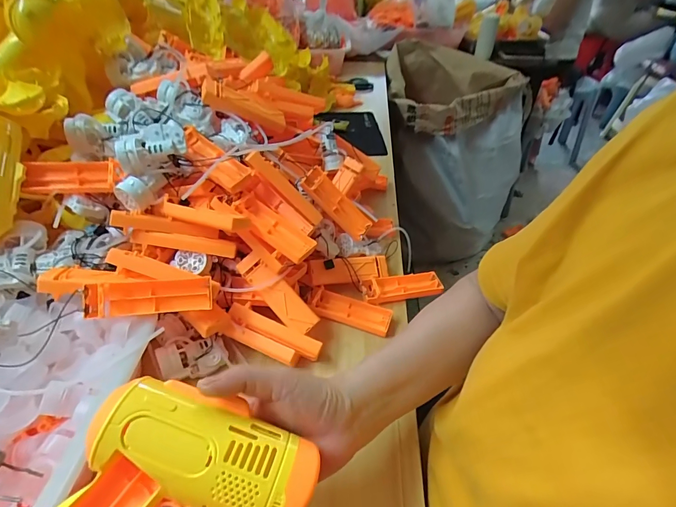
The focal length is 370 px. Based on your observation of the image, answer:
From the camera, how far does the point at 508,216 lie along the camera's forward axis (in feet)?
5.912

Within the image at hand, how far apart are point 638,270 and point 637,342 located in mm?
36

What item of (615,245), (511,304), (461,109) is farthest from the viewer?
(461,109)

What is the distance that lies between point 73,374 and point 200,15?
72.7cm

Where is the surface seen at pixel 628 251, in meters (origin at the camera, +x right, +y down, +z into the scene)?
(0.156, -0.001, 0.200)

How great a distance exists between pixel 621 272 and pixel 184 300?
1.137 feet

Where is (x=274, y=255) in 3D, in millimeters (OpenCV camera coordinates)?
(-68, 3, 404)

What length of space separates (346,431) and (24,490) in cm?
23.1

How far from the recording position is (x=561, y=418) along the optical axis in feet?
0.669

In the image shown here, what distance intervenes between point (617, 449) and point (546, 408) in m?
0.039

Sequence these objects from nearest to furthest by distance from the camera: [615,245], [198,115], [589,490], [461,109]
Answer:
[589,490], [615,245], [198,115], [461,109]

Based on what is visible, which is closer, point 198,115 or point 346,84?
point 198,115

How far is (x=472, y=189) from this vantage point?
1.324 metres

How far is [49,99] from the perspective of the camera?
448 millimetres

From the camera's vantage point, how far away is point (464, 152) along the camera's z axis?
4.103 feet

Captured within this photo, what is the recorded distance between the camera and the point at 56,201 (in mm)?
418

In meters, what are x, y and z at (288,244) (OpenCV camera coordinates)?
(-0.054, -0.009, 0.409)

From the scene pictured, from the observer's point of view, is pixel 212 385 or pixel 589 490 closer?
pixel 589 490

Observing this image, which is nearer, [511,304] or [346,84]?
[511,304]

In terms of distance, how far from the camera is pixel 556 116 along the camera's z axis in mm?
1496

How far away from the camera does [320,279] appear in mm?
474

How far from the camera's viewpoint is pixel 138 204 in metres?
0.393
